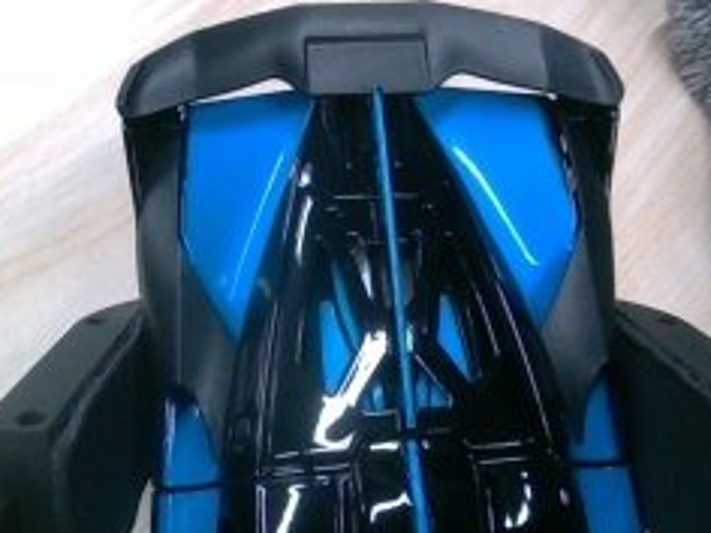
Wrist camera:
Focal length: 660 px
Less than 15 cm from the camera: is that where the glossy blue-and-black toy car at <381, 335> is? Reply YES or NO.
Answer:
YES
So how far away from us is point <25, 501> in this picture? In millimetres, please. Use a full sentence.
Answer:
Looking through the camera, point <25, 501> is about 61 mm away.
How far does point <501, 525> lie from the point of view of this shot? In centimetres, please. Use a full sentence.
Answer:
From the lens, point <501, 525> is about 7.3 cm away.
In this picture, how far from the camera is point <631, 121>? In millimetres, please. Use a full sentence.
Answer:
Measured from the camera, point <631, 121> is 150 mm away.
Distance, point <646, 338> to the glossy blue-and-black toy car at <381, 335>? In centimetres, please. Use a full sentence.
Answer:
The distance separating point <646, 338> and the glossy blue-and-black toy car at <381, 335> is roughly 3.3 cm.
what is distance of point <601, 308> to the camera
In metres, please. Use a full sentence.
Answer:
Point <601, 308> is at a depth of 0.083 m.
